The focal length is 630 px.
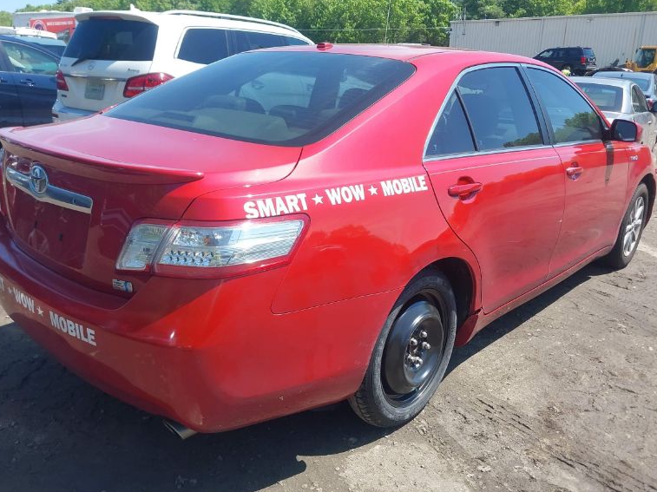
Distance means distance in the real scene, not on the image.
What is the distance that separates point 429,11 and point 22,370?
56874 millimetres

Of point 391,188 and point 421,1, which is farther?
point 421,1

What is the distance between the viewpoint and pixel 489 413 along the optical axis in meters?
3.13

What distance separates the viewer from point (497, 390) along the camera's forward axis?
11.0ft

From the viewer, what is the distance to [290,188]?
2.18 metres

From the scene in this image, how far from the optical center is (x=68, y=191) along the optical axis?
226 centimetres

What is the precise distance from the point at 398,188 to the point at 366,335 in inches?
23.5

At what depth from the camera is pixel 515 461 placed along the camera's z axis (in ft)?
9.09

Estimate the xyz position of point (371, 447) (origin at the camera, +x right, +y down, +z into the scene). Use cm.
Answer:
(19, 88, 280)

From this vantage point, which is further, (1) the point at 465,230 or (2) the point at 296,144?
(1) the point at 465,230

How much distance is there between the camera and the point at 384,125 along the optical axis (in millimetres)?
2611

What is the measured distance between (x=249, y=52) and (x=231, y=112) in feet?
3.26

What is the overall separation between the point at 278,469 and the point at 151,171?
1.34m

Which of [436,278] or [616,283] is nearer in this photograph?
[436,278]

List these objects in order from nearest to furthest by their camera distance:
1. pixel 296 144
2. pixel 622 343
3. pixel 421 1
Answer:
1. pixel 296 144
2. pixel 622 343
3. pixel 421 1

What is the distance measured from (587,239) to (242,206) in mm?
2972

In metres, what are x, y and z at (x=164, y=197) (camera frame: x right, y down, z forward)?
(-0.53, -0.16, 2.03)

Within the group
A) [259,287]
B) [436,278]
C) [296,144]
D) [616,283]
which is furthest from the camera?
[616,283]

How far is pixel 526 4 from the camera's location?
210 ft

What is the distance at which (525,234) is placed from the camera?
3.37 metres

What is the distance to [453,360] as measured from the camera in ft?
12.0

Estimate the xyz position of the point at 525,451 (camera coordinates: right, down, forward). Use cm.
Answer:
(87, 91, 284)

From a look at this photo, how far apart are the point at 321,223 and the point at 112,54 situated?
5.80 metres
